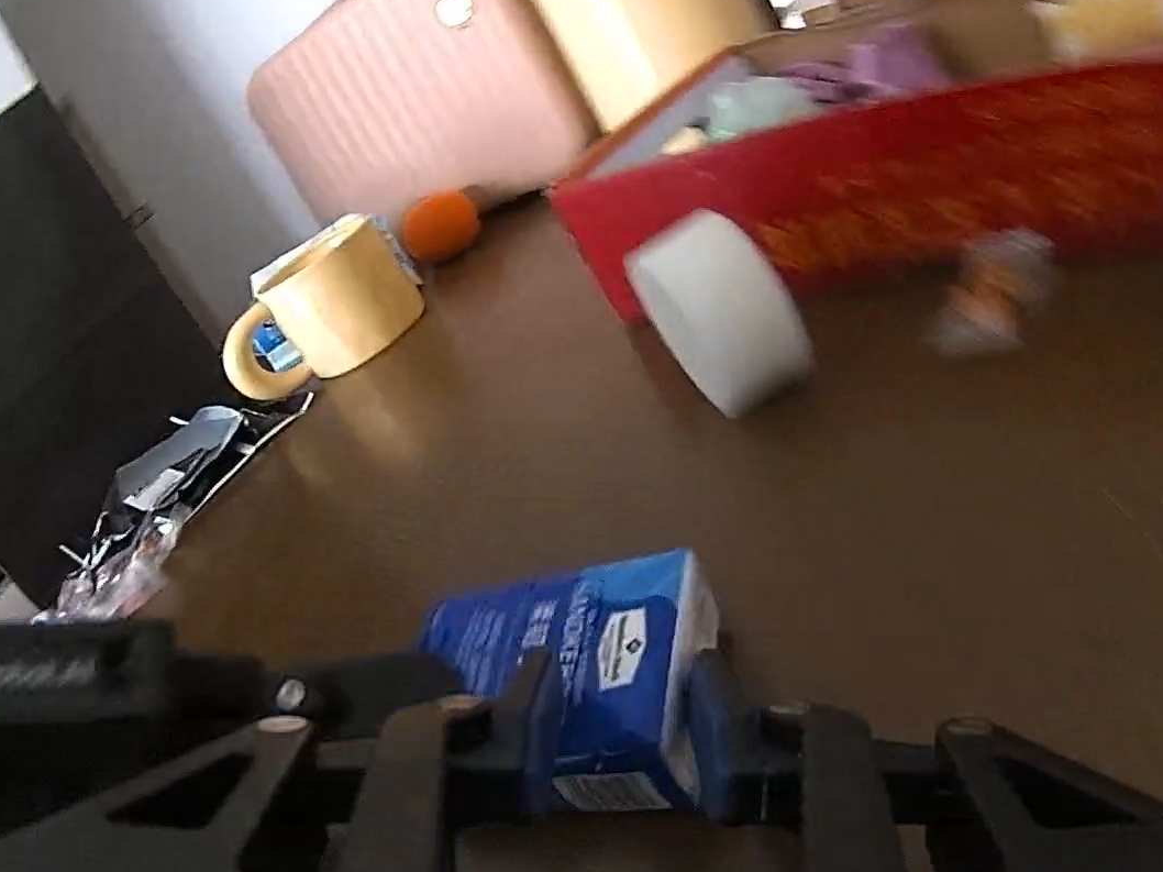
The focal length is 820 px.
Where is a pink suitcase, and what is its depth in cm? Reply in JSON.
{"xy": [403, 94], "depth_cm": 61.2}
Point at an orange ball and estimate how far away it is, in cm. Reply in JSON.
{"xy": [442, 225], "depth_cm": 61.8}
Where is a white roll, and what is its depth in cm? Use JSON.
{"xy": [722, 313], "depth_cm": 23.9}
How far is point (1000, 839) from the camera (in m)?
0.068
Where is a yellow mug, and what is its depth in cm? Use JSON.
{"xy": [338, 313], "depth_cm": 51.0}
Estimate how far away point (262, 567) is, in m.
0.356
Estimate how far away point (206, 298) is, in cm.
417.0
